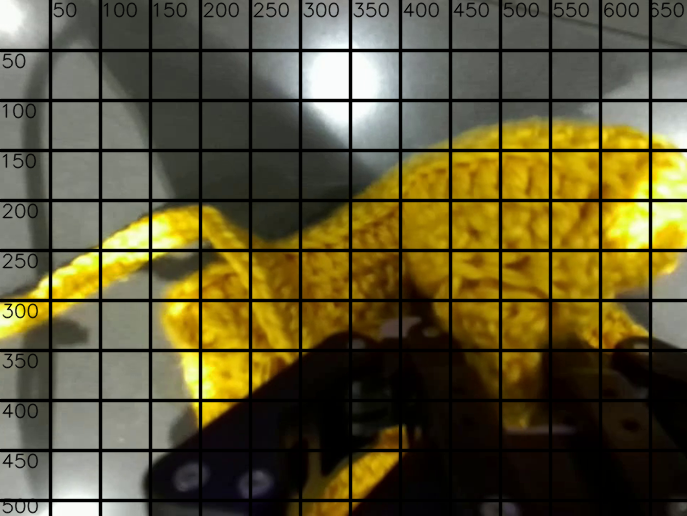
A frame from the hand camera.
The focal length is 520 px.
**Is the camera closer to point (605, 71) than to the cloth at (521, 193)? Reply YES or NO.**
NO

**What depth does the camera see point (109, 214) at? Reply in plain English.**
It's 18.1 cm away.

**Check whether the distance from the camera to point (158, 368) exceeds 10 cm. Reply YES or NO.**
YES

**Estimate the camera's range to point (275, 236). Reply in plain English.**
Maybe 17.8 cm.

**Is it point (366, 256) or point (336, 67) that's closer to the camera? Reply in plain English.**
Going with point (366, 256).

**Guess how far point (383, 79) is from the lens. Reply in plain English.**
It's 17.5 cm away.

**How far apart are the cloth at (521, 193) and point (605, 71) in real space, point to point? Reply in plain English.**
About 7.8 cm, straight-line.

